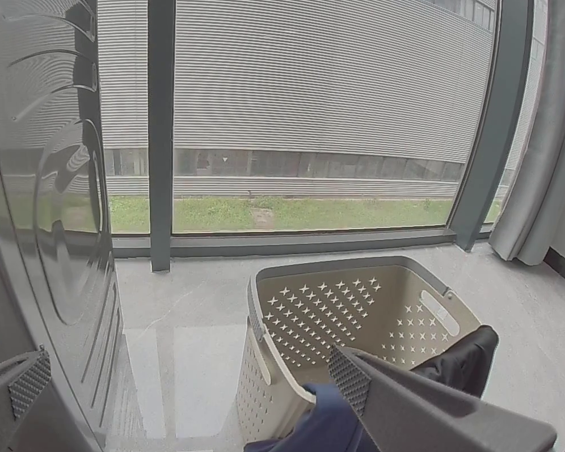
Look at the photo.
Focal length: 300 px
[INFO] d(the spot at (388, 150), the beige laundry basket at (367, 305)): 76.1 centimeters
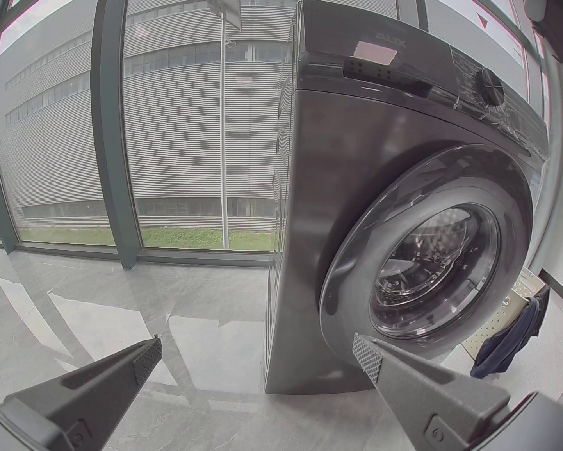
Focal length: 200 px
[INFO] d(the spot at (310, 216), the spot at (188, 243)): 98.4 centimeters
